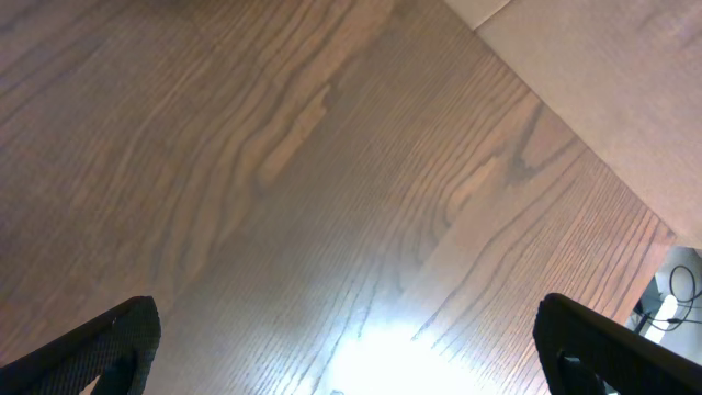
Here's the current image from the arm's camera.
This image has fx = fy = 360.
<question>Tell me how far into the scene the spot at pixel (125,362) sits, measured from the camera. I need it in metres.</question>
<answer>Roughly 0.085 metres.</answer>
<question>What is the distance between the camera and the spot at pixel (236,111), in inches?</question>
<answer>Estimated at 13.4 inches.</answer>
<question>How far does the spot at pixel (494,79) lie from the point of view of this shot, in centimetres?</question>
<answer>That's 39.5 centimetres.</answer>
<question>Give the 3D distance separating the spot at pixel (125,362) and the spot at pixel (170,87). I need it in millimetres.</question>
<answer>Best guess: 303 millimetres.</answer>
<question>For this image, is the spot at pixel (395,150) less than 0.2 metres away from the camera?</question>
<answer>No</answer>
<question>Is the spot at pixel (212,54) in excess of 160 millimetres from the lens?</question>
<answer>Yes</answer>
